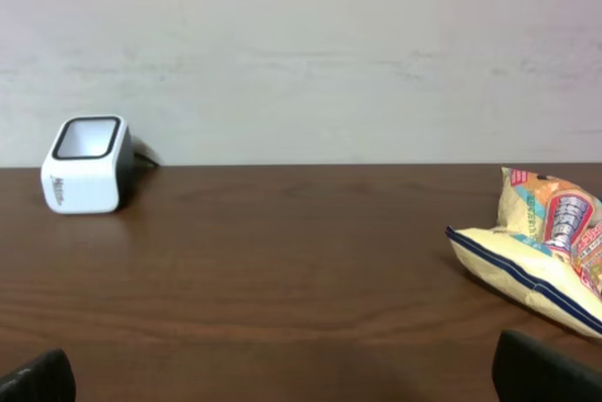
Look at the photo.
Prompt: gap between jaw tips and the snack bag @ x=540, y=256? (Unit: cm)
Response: 31.2

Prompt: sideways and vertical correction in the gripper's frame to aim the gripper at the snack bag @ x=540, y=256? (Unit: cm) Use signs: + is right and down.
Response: 21.0, 8.4

